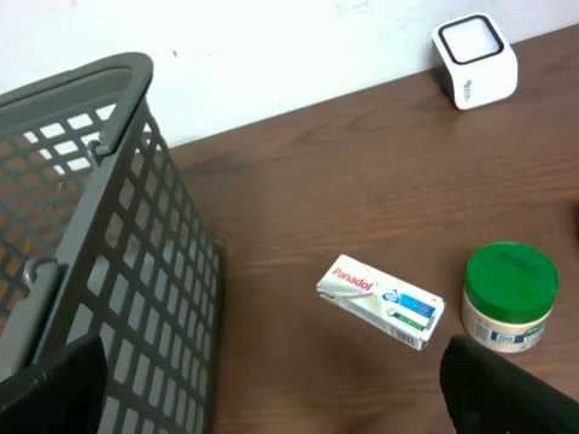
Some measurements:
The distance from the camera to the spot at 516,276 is 32 centimetres.
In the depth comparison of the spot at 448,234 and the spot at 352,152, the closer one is the spot at 448,234.
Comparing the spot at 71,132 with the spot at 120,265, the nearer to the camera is the spot at 120,265.
